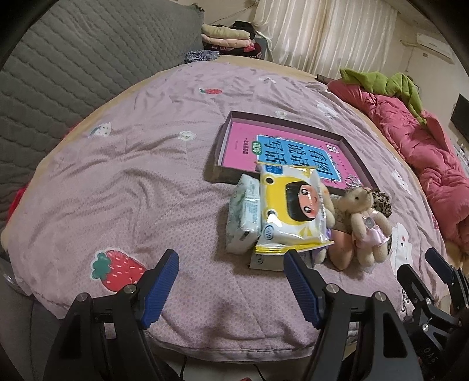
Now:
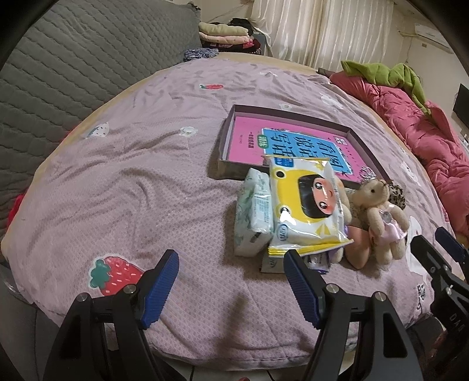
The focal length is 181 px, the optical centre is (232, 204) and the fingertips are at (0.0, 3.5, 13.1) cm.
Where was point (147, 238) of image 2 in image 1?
[146, 234]
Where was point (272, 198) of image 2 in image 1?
[261, 202]
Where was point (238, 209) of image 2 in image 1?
[230, 210]
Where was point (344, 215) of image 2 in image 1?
[327, 219]
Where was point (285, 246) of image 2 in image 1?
[271, 244]
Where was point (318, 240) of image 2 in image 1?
[301, 240]
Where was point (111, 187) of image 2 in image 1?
[113, 186]
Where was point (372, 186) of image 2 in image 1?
[356, 194]
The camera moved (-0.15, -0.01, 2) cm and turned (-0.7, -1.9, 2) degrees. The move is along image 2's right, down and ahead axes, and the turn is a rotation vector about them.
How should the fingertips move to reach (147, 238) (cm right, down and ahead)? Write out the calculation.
In image 1: (146, 234)
Lens distortion: small
Without the rotation = (146, 234) rotated by (0.7, 1.9, -2) degrees = (154, 234)
Shift in x = 154 - 147 = 7 px, too small to triangulate
Depth ~ 18.1 cm
Right of the camera ~ -9.5 cm
Down from the camera ~ 3.7 cm
From the fingertips = (right, down, depth) - fingertips = (-9.5, 3.7, 18.1) - (0.0, 3.5, 13.1) = (-9.5, 0.2, 5.0) cm
Between the fingers? no
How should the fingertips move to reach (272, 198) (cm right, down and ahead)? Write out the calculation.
In image 1: (261, 202)
Lens distortion: small
Without the rotation = (261, 202) rotated by (0.7, 1.9, -2) degrees = (267, 199)
Shift in x = 267 - 272 = -5 px, too small to triangulate
Depth ~ 16.2 cm
Right of the camera = (x - centre x) * depth / focal length = (272 - 232) * 16.2 / 181 = 3.6 cm
Down from the camera = (y - centre y) * depth / focal length = (198 - 204) * 16.2 / 181 = -0.5 cm
From the fingertips = (right, down, depth) - fingertips = (3.6, -0.5, 16.2) - (0.0, 3.5, 13.1) = (3.6, -4.0, 3.1) cm
Between the fingers? no
